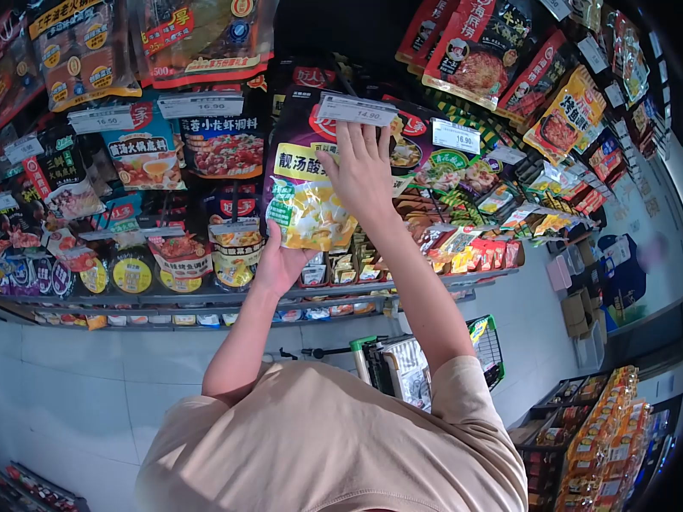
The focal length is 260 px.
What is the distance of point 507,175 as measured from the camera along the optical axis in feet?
2.410

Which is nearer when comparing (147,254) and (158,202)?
(158,202)

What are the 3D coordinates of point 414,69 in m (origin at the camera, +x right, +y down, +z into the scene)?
(0.113, -0.270, 0.302)

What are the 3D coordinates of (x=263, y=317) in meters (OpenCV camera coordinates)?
(-0.136, 0.109, 0.441)

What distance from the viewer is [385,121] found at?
0.329m

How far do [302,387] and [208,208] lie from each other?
0.456 m

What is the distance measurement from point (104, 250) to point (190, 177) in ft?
1.850

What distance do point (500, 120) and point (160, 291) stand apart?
1.275 meters

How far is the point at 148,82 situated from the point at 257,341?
1.436ft

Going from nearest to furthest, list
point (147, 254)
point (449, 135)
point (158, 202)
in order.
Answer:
point (449, 135) < point (158, 202) < point (147, 254)

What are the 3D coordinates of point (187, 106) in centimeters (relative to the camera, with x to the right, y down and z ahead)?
(-17.3, -17.4, 22.7)

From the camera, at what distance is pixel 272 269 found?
1.405 feet

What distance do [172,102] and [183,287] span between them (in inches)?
30.28

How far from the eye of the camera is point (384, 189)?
375 mm

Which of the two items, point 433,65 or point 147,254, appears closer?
point 433,65

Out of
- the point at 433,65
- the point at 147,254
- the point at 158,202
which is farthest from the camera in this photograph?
the point at 147,254

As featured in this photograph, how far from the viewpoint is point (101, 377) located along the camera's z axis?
3.109ft

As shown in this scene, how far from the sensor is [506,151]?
402 mm

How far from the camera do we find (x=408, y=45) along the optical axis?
0.302 metres

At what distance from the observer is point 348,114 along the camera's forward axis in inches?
12.10

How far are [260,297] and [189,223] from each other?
30.0 cm

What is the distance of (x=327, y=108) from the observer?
11.43 inches
